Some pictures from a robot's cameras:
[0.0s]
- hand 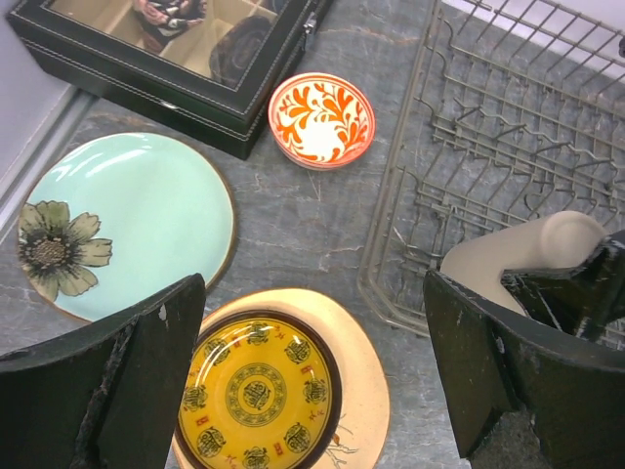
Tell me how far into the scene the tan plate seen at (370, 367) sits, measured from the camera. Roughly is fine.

~0.37 meters

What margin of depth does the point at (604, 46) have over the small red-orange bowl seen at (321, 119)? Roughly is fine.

~0.12 meters

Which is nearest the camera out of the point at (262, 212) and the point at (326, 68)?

The point at (262, 212)

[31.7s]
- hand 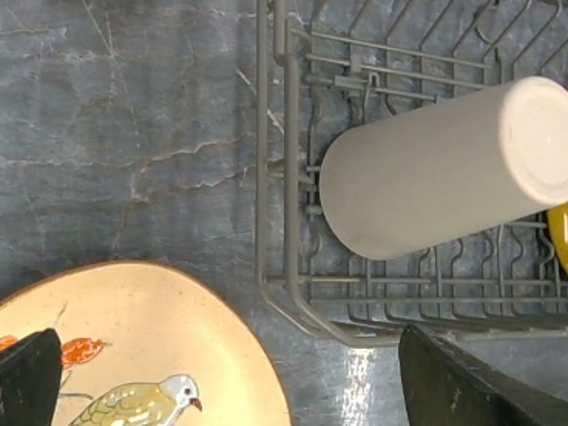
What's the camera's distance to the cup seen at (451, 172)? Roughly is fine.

~0.30 meters

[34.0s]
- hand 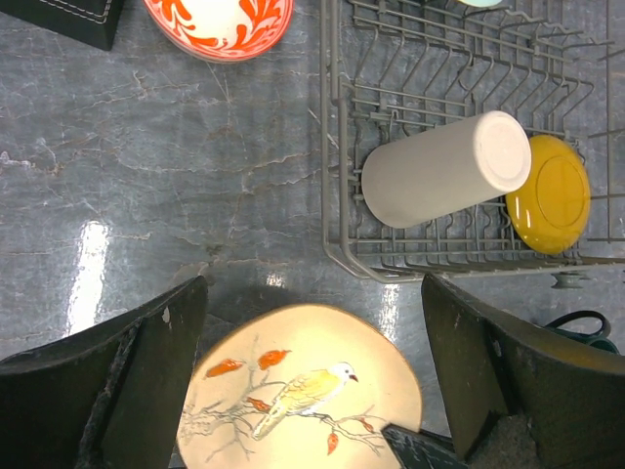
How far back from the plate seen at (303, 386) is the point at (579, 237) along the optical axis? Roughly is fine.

~0.20 meters

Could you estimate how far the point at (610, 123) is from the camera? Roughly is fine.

~0.52 meters

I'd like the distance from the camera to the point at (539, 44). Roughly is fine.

~0.50 meters

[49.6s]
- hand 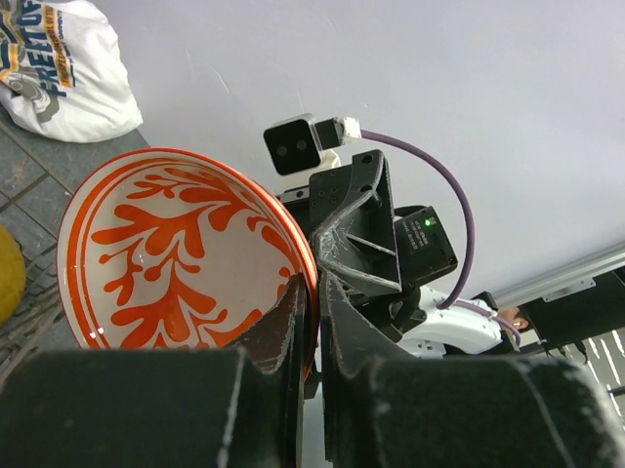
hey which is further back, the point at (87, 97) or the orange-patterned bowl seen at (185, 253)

The point at (87, 97)

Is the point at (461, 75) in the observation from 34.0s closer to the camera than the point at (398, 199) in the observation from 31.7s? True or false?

False

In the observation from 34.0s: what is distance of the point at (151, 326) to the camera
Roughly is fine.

~0.10 meters

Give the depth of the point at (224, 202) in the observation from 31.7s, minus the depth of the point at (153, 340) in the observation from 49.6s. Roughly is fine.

0.20 meters

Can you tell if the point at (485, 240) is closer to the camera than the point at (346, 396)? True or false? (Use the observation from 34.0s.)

False

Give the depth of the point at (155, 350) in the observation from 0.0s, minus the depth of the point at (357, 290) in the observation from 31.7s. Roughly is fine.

-0.30 meters

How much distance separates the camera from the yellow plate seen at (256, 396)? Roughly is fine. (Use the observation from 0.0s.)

~0.35 meters

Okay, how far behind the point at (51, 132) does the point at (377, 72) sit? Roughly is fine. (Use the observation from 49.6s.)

~0.19 meters

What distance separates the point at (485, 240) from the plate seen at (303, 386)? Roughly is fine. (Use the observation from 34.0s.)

~0.27 meters

